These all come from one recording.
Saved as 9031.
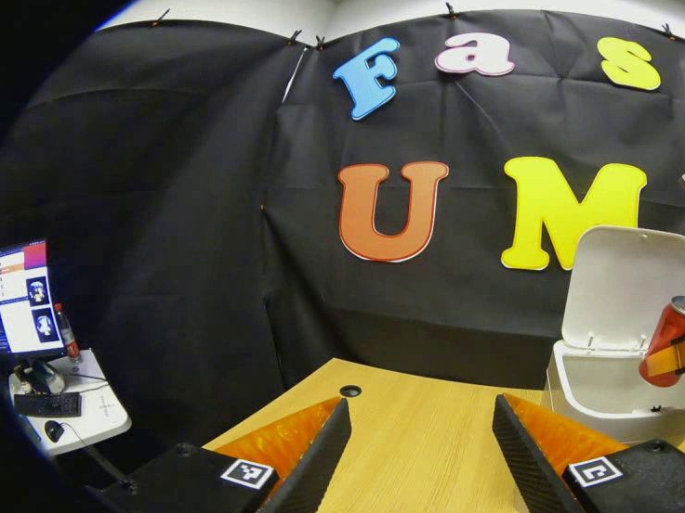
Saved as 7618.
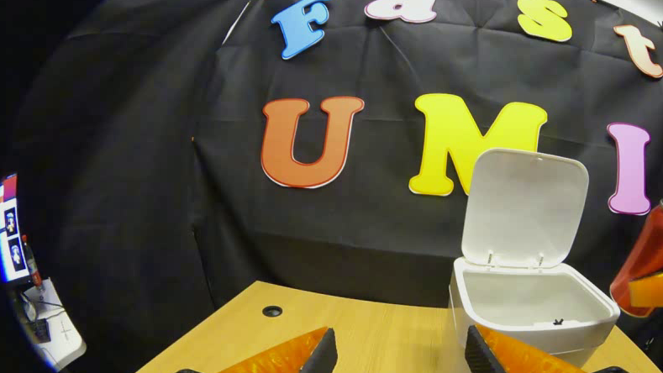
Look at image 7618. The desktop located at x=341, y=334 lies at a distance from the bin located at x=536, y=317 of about 0.382 m.
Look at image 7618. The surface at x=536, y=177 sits 0.278 m from the camera.
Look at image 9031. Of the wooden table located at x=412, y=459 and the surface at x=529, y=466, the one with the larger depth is the wooden table located at x=412, y=459.
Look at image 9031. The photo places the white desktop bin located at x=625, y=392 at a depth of 0.241 m.
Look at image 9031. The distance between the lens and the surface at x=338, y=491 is 0.307 m.
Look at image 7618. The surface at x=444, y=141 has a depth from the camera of 0.588 m.
